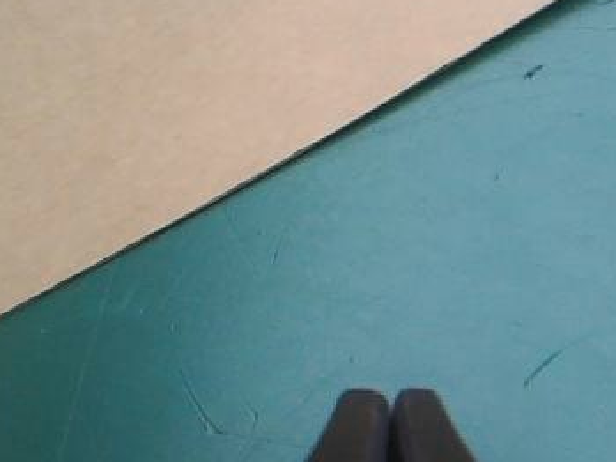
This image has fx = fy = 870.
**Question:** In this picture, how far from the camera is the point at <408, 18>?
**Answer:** That's 8.9 inches.

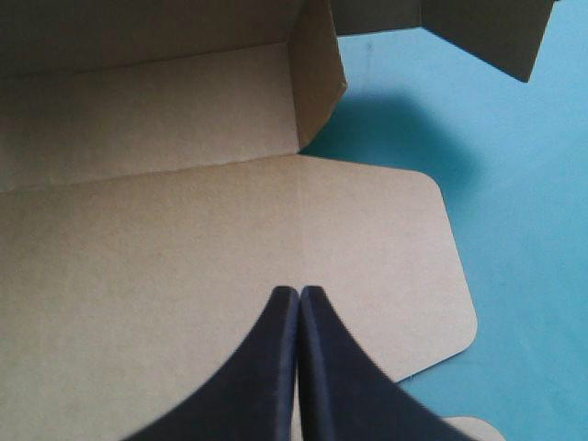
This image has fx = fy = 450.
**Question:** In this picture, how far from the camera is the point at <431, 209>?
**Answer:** That's 12.6 inches.

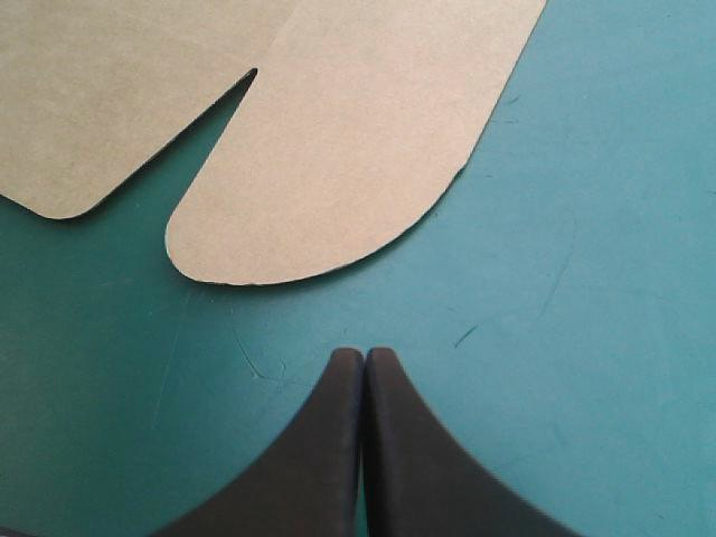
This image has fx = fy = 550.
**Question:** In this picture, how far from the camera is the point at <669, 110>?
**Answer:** That's 9.2 inches.

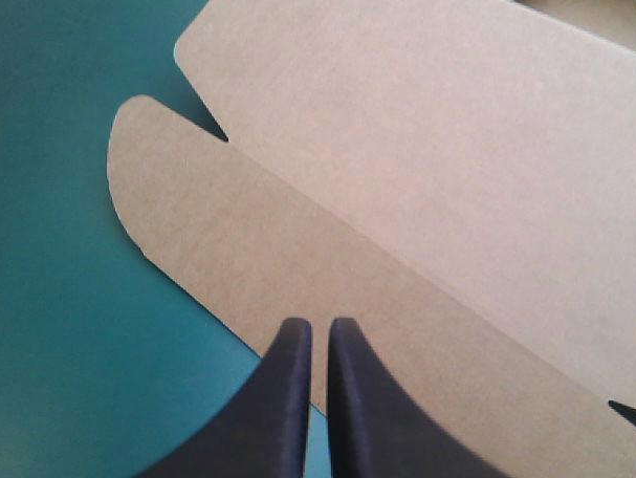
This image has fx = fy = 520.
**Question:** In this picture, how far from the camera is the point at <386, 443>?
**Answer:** That's 2.8 inches.

